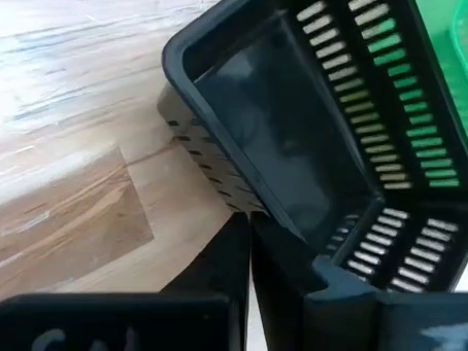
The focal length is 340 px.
> The black basket at x=298, y=135, relative to the gripper: left side or right side? Answer in a sentence.
Aligning the TCP with the black basket at x=298, y=135 requires a shift to the right.
> For the black basket at x=298, y=135, give the up-or-down offset from the gripper's boresight in the wrist image. (Unit: m) Answer in a sentence.
Aligning the fingers with the black basket at x=298, y=135, as seen in the wrist camera, takes a vertical move of 0.016 m up.
> What forward advance puts the fingertips level with the black basket at x=298, y=135? (Unit: m) Answer in a sentence.
Only counting the approach direction, the black basket at x=298, y=135 is forward of the fingertip plane by 0.061 m.
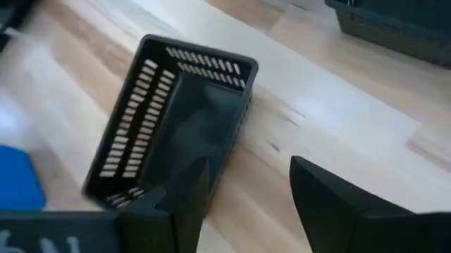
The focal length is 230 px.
> The mid-table black basket at x=176, y=120, relative to the gripper: left side or right side? Answer in a sentence.
Aligning the TCP with the mid-table black basket at x=176, y=120 requires a shift to the left.
> What forward advance puts the fingertips level with the mid-table black basket at x=176, y=120? (Unit: m) Answer in a sentence.
Only counting the approach direction, the mid-table black basket at x=176, y=120 is forward of the fingertip plane by 0.149 m.
